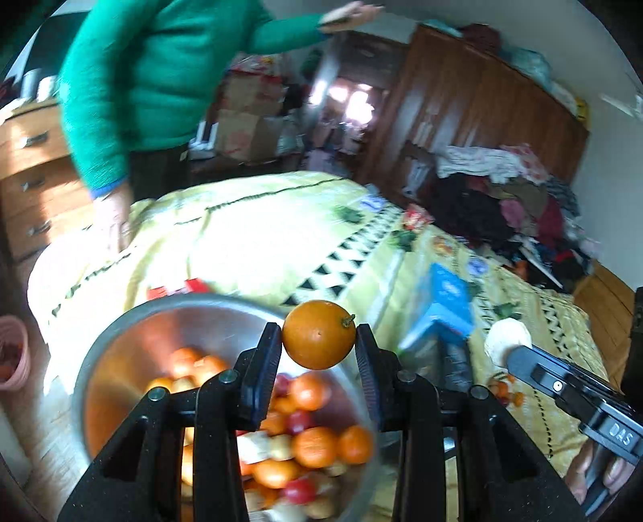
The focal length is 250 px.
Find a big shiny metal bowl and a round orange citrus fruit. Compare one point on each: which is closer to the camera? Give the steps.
Big shiny metal bowl: at (119, 341), depth: about 16.8 cm
Round orange citrus fruit: at (318, 333), depth: about 10.8 cm
Compare the depths: 10.8 < 16.8
Closer to the camera: round orange citrus fruit
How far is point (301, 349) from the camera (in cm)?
11.2
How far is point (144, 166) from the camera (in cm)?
42.3
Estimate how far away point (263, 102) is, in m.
1.373
